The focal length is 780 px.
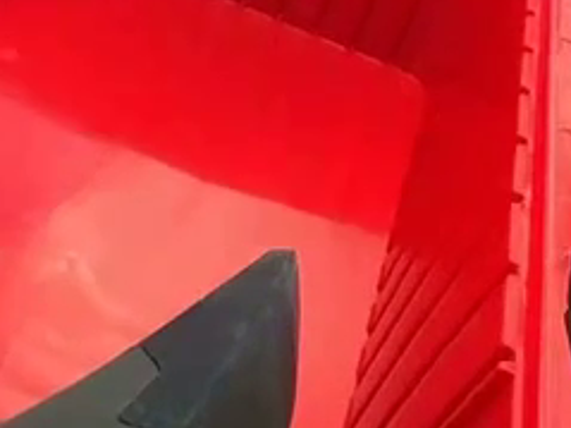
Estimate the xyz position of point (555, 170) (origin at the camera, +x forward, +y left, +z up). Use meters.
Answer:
(0.260, -0.094, 0.015)

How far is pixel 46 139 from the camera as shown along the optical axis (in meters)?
0.481

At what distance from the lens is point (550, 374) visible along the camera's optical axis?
0.660 feet

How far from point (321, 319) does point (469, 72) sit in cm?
16.5

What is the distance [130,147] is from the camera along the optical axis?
49.5 cm

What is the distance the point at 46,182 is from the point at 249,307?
0.399 metres

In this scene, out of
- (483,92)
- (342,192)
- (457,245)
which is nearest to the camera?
(457,245)

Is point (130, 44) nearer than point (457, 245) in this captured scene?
No

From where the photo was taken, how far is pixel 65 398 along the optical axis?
0.066 meters

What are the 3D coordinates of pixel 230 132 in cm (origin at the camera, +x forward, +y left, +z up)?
(52.4, 3.5, 5.5)

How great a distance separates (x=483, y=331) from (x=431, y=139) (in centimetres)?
26.9

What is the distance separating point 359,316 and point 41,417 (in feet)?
1.304

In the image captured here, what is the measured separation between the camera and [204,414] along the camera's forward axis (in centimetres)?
6.4

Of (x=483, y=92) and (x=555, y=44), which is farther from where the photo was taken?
(x=483, y=92)

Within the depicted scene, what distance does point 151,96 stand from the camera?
1.727 ft

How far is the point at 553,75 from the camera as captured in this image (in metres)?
0.302

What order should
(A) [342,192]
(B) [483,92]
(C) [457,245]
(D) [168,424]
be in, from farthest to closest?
(A) [342,192], (B) [483,92], (C) [457,245], (D) [168,424]

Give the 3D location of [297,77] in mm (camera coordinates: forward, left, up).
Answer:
(579, -10, 103)

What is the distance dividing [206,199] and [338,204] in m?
0.086

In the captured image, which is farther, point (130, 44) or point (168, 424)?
point (130, 44)

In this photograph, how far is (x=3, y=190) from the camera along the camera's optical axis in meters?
0.449

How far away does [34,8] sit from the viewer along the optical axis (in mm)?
552

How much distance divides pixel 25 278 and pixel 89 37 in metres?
0.204
